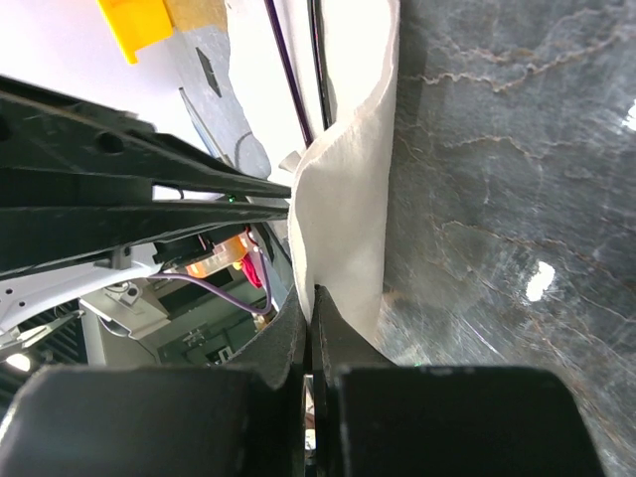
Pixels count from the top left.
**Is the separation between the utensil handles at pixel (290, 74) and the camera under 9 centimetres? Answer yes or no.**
No

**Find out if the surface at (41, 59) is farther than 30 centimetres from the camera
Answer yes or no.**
Yes

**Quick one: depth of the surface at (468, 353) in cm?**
14.3 centimetres

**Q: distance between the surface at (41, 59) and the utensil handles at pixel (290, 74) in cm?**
64.4 centimetres

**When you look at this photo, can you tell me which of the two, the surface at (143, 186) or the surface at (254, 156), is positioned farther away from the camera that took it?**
The surface at (254, 156)

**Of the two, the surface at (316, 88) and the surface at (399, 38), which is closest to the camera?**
The surface at (399, 38)

